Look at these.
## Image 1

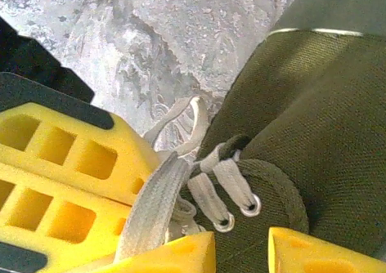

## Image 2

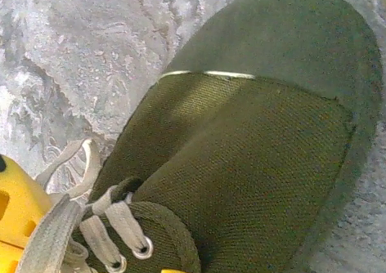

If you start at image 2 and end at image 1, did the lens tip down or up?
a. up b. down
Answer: b
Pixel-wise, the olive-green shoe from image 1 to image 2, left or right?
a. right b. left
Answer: b
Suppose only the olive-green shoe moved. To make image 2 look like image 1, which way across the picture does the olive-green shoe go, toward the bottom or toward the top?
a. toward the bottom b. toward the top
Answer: b
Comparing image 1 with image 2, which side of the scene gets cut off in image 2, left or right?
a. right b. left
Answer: b
